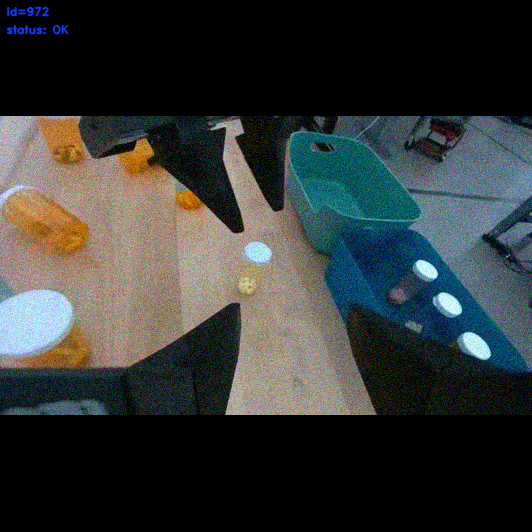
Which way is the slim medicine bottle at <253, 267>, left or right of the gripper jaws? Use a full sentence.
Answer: Aligning the TCP with the slim medicine bottle at <253, 267> requires a shift to the left.
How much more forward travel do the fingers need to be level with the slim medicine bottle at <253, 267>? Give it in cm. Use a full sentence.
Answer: Moving straight along its axis, the tool tip reaches the level of the slim medicine bottle at <253, 267> after 14.6 cm.
